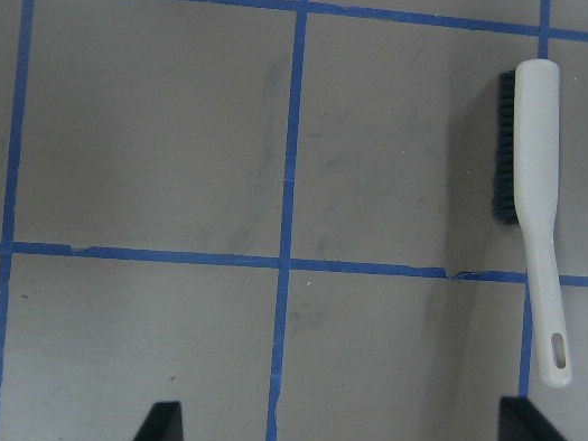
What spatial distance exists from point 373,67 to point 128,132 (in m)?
0.233

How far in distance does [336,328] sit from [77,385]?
0.237m

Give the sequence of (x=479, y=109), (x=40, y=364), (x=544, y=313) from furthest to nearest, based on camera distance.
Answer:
(x=479, y=109), (x=40, y=364), (x=544, y=313)

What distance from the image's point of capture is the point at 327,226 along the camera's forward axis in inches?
18.91

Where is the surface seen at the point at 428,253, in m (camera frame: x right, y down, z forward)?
(0.127, 0.031, 0.487)

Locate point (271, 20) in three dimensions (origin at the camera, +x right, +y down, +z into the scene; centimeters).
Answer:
(-2.1, -18.4, 47.7)

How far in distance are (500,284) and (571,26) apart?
0.862 feet

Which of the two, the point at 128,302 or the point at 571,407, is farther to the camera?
the point at 571,407

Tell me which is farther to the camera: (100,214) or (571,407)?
(571,407)

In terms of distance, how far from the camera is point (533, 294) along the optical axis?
17.02 inches

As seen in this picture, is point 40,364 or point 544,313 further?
point 40,364

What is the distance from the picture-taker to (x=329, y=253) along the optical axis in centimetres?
48.0

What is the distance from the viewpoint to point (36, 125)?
18.14 inches

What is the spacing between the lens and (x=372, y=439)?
0.483 m

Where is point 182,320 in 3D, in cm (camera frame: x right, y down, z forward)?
(-10.1, 9.1, 47.0)

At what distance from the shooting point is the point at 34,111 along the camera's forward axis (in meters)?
0.461

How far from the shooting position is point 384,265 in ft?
1.587

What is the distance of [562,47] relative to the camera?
19.61 inches

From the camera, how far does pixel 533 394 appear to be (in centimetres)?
49.5

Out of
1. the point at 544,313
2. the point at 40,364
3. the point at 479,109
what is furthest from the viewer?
the point at 479,109

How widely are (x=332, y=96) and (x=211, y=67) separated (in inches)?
4.48

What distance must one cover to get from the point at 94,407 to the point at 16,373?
0.075 m

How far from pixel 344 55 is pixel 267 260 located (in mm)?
204
